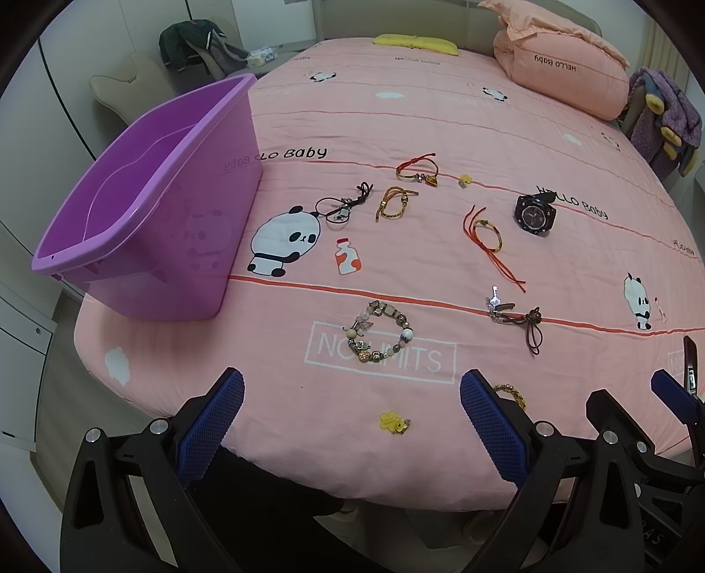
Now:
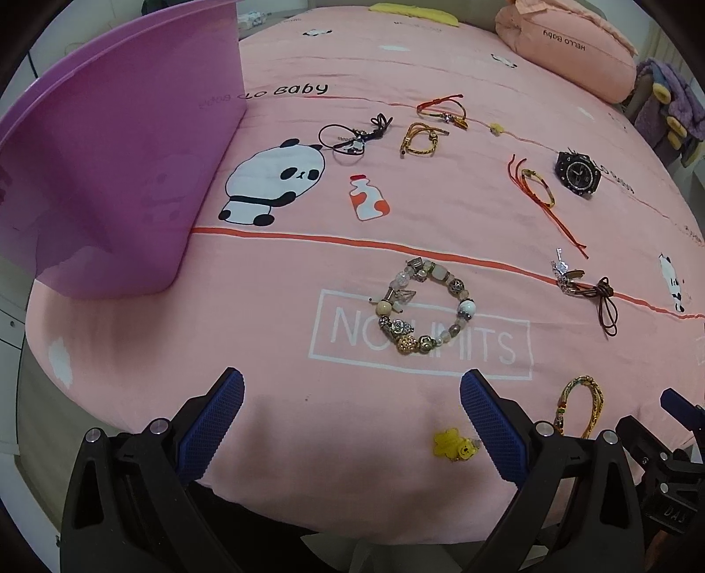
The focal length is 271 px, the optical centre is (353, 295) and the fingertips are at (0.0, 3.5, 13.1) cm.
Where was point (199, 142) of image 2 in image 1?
[228, 206]
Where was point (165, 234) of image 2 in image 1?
[209, 279]
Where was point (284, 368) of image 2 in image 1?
[288, 368]
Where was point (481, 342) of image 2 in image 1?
[415, 356]
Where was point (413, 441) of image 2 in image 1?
[366, 418]
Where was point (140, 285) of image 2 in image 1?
[194, 314]
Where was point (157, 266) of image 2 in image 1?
[204, 301]
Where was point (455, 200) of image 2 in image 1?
[411, 255]
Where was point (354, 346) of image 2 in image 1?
[332, 356]
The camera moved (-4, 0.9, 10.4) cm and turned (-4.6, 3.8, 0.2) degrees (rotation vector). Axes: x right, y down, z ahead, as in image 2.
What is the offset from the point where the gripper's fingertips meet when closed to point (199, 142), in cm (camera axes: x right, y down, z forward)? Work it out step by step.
In image 1: (228, 206)
Lens distortion: too large to triangulate
Estimated depth ≈ 18.3 cm
Right of the camera ≈ -13.6 cm
Down from the camera ≈ -13.5 cm
From the fingertips = (right, down, depth) - fingertips = (-13.6, -13.5, 18.3) - (0.0, 3.5, 13.1) = (-13.6, -17.0, 5.2) cm
If I closed now, would that point be between the fingertips? no
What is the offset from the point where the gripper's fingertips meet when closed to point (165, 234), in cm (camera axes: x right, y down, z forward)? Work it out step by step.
In image 1: (209, 279)
Lens distortion: too large to triangulate
Estimated depth ≈ 16.1 cm
Right of the camera ≈ -13.8 cm
Down from the camera ≈ -4.5 cm
From the fingertips = (right, down, depth) - fingertips = (-13.8, -4.5, 16.1) - (0.0, 3.5, 13.1) = (-13.8, -8.0, 3.0) cm
If I closed now, would that point be between the fingertips? no
